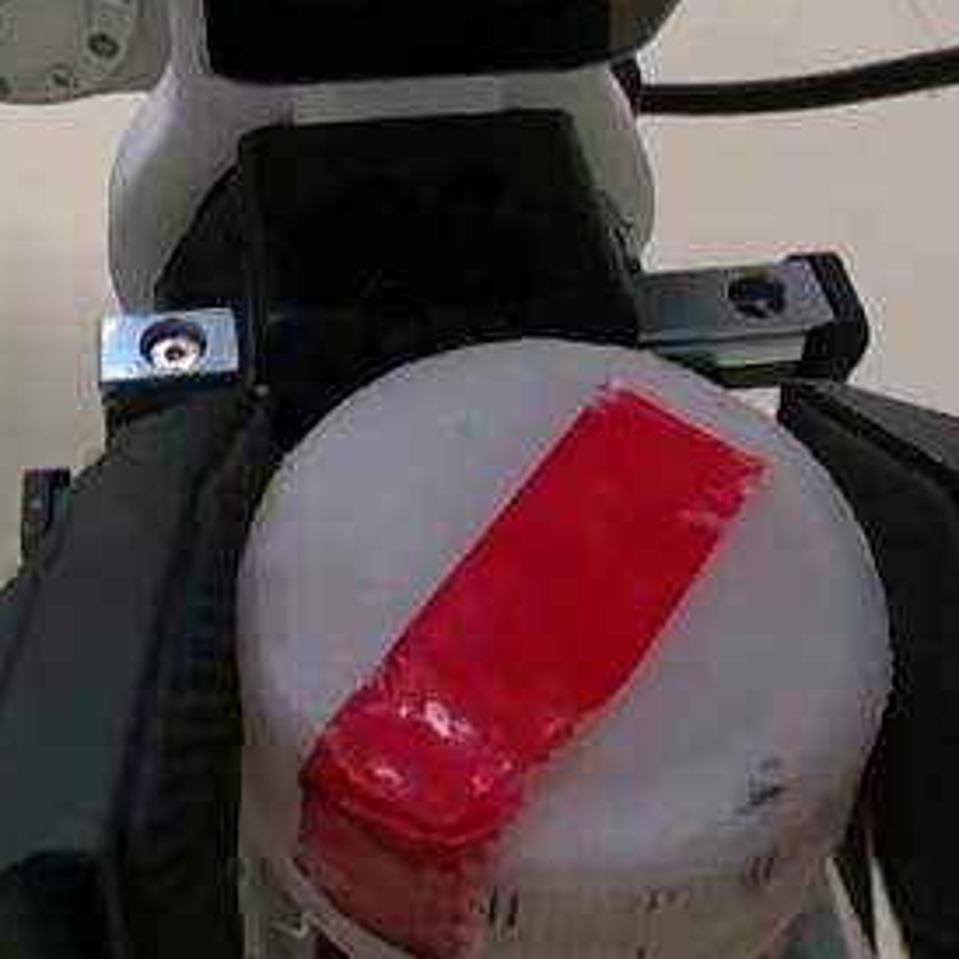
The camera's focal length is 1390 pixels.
### I'm curious how long the red label strip at pixel x=568, y=586 is. Round it.
I'd say 0.03 m.

### What's the minimum gripper opening that fits around the red label strip at pixel x=568, y=586? Round it.
About 0.01 m across.

### depth from camera for the white cap at pixel x=663, y=855
Round it.
The depth is 0.07 m.

